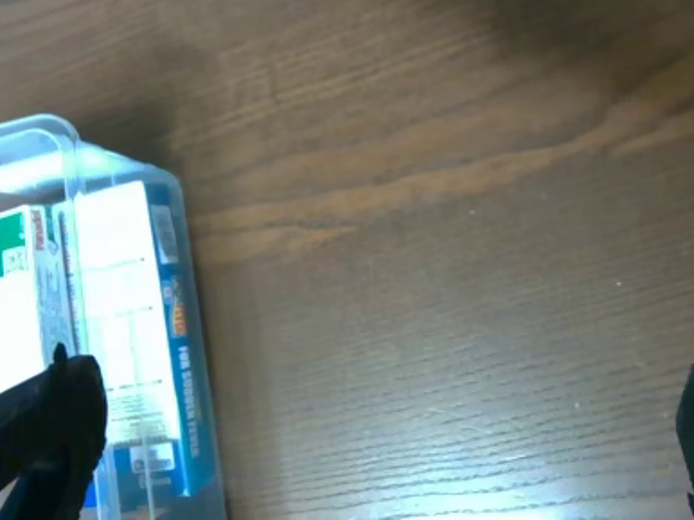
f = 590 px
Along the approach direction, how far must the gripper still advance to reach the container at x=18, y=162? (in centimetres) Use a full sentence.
Projected onto the approach axis, the distance from the fingertips to the container comes to 20.5 cm.
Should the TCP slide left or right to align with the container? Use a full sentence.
In this image, the container sits on the gripper's left.
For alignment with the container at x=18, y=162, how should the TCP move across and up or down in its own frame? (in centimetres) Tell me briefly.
Move 19.3 cm left and 3.8 cm down.
